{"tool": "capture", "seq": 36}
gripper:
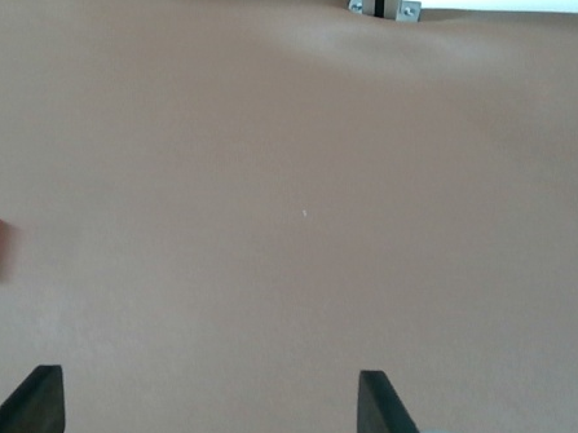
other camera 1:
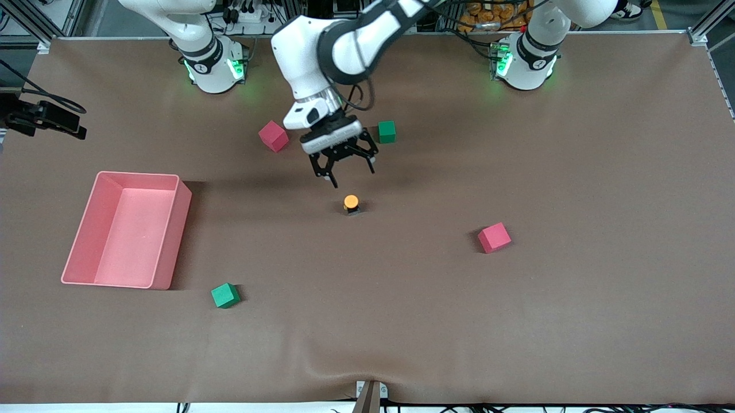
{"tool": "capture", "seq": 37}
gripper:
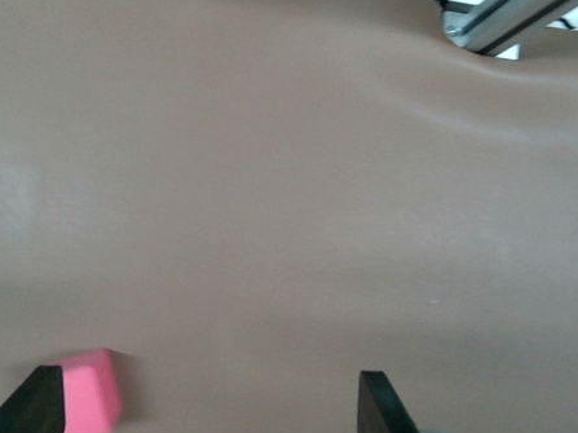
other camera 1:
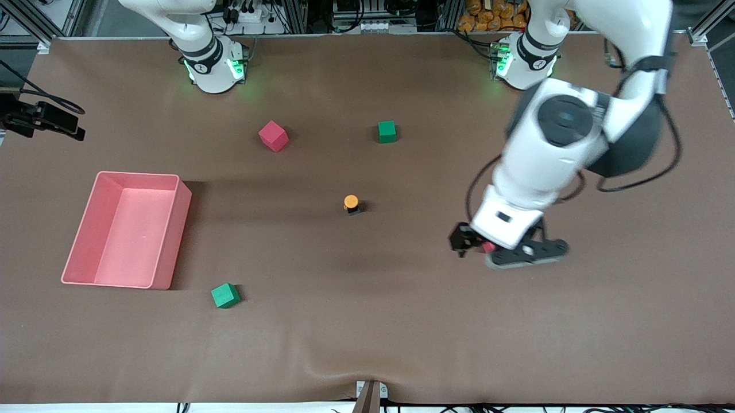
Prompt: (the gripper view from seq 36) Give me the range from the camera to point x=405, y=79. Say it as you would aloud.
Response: Five hundred twenty-three millimetres.

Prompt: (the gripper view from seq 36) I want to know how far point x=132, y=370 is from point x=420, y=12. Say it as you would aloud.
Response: Four hundred seventy-four millimetres.

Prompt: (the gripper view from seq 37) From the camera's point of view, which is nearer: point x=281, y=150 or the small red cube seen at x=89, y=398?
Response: The small red cube seen at x=89, y=398.

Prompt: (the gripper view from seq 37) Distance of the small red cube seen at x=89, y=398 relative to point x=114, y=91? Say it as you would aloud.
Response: Two hundred eighty millimetres.

